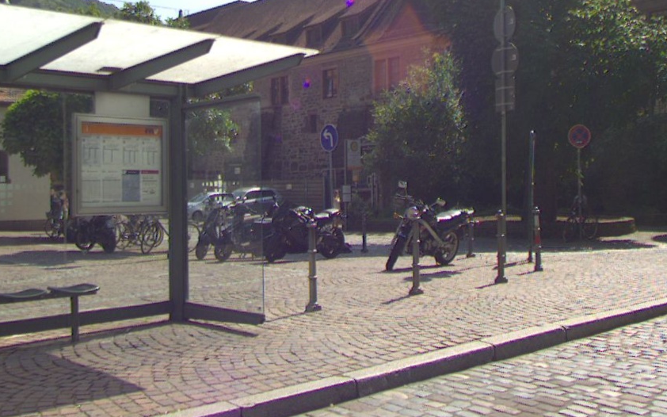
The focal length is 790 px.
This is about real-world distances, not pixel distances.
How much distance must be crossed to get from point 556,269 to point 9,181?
25.5ft

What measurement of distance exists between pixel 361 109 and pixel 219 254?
28723mm

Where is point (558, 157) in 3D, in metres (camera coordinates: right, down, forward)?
(6.56, -1.47, 23.98)

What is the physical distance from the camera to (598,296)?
918cm

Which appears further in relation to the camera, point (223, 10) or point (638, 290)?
point (223, 10)

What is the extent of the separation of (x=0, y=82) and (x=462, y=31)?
19.6 m

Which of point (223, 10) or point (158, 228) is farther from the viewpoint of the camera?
point (223, 10)

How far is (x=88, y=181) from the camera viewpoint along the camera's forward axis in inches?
278

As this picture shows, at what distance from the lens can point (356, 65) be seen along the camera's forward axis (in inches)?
1792

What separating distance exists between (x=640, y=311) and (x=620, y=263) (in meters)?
4.20

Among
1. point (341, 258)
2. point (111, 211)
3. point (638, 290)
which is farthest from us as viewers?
point (341, 258)

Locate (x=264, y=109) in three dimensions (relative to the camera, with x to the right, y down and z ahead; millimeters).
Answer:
(-4589, -6161, 50571)

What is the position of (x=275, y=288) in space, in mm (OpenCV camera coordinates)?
(-745, 963, 9908)

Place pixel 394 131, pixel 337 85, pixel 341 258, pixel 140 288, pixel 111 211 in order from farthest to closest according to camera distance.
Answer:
pixel 337 85
pixel 394 131
pixel 341 258
pixel 140 288
pixel 111 211

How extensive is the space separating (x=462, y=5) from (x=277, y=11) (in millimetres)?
35094

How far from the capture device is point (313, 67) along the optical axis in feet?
158

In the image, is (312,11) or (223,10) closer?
(312,11)

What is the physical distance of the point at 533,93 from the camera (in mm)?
23426

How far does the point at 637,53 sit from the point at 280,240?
12.5 m

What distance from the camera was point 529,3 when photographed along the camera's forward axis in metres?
22.9

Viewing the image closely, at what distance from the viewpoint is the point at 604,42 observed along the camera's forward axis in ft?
72.2

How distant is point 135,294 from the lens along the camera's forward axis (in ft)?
31.9

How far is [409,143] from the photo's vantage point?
33.2 metres
